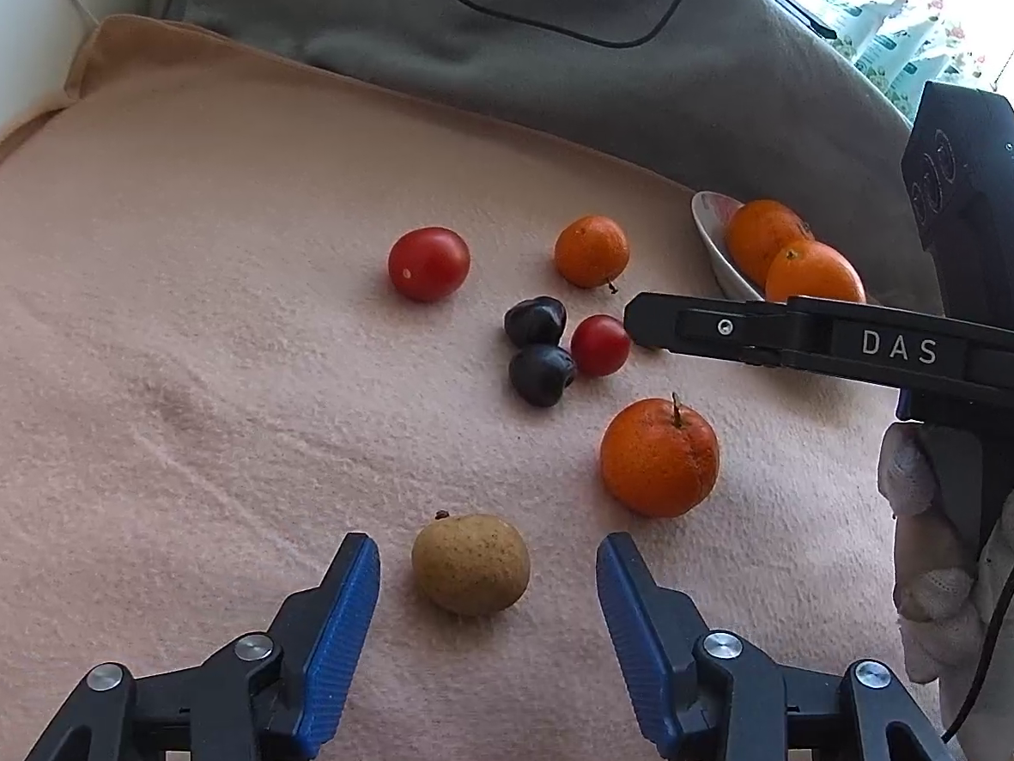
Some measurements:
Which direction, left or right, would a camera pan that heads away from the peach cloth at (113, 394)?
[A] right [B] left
A
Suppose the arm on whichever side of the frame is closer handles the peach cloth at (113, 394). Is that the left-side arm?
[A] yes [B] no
A
